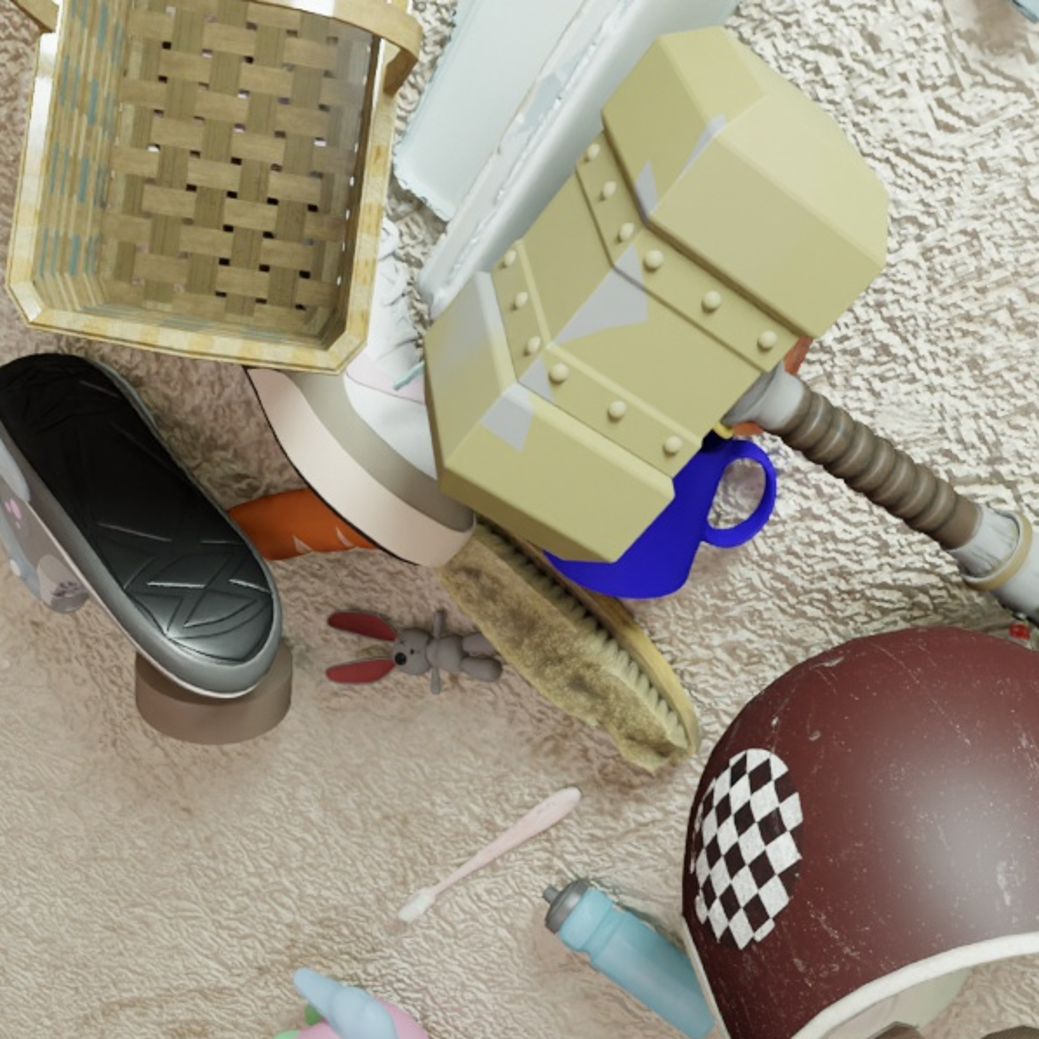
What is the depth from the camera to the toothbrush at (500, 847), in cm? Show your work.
Edges: (396, 917), (580, 790)
Real size across the view ~ 14.1 cm
Size in the image = sqrt((580 - 396)**2 + (917 - 790)**2) = 224 px
Focal length ~ 1600 px
Depth = focal length * real size / size in the image = 1600 * 14.1 / 224 = 100.7 cm
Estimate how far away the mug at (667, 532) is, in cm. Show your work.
Edges: (588, 590), (769, 457)
Real size across the view ~ 11.2 cm
Size in the image = sqrt((769 - 588)**2 + (590 - 457)**2) = 225 px
Depth = focal length * real size / size in the image = 1600 * 11.2 / 225 = 79.6 cm
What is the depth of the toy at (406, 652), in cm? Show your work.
Edges: (326, 670), (503, 669)
Real size across the view ~ 10.4 cm
Size in the image = sqrt((503 - 326)**2 + (670 - 669)**2) = 177 px
Depth = focal length * real size / size in the image = 1600 * 10.4 / 177 = 94.0 cm
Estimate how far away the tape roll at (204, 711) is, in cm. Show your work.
Edges: (135, 704), (292, 689)
Real size across the view ~ 9.6 cm
Size in the image = sqrt((292 - 135)**2 + (704 - 689)**2) = 158 px
Depth = focal length * real size / size in the image = 1600 * 9.6 / 158 = 97.2 cm
